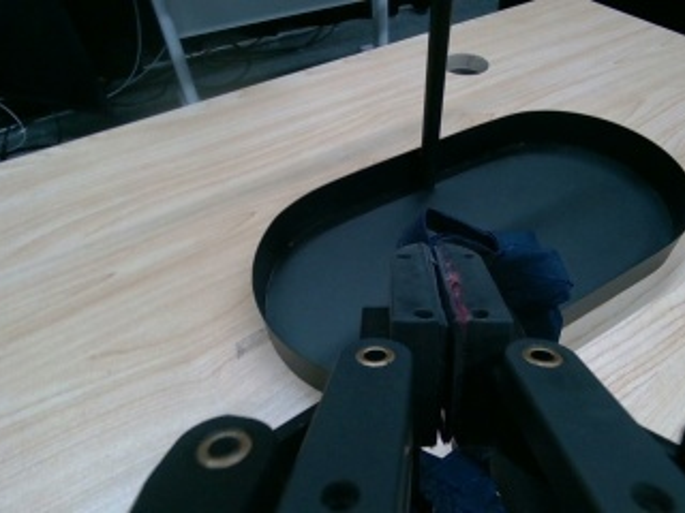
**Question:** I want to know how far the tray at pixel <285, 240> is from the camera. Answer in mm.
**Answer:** 302 mm

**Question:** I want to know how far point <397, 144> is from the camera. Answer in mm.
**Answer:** 387 mm

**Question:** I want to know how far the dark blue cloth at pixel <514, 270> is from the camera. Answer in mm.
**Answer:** 133 mm

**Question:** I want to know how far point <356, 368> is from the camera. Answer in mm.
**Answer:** 68 mm

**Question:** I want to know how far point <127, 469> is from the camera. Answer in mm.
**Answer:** 227 mm

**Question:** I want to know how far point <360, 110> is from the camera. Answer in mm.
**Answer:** 426 mm

